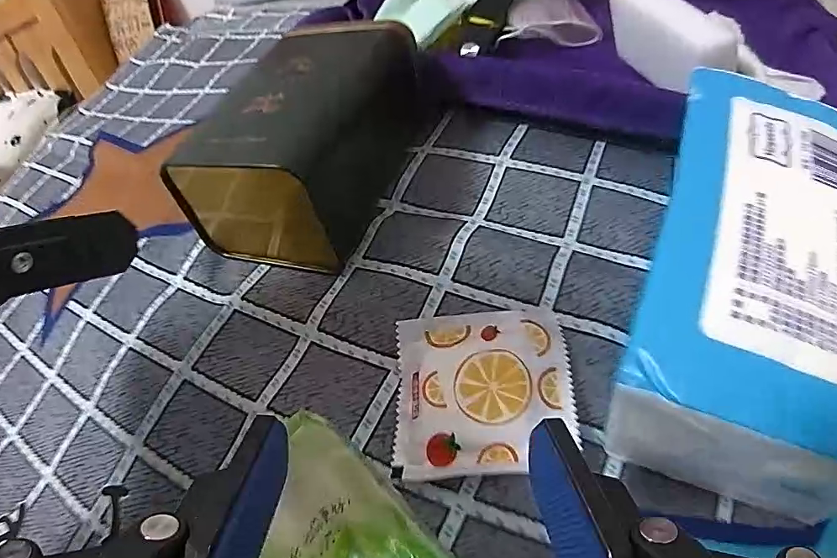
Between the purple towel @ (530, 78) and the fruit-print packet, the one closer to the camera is the fruit-print packet.
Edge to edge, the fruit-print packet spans 61 mm.
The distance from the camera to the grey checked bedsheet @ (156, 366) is 209 mm.
